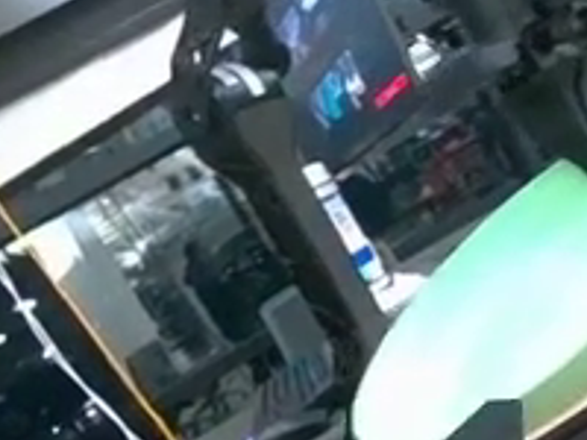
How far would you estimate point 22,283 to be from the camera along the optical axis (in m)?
3.752

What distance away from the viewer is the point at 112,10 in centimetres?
381.9

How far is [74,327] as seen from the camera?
3.734m

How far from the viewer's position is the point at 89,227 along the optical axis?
3752 mm

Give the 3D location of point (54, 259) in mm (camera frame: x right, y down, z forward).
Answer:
(-844, 152, 3752)

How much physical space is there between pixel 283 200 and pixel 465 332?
23.9 centimetres

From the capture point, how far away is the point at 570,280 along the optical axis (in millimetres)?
524

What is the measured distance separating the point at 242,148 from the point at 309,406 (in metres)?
0.559

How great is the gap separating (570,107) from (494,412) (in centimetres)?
50.0

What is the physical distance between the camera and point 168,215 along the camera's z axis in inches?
146.98

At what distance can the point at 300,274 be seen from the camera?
2.542ft

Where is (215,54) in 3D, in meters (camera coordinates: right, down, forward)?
(-0.053, -0.123, 0.743)

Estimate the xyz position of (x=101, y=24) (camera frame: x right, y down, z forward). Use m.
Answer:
(-0.682, -0.723, 3.820)

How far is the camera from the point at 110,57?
3.811 metres

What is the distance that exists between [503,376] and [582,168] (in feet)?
0.536

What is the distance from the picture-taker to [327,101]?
4.991 feet
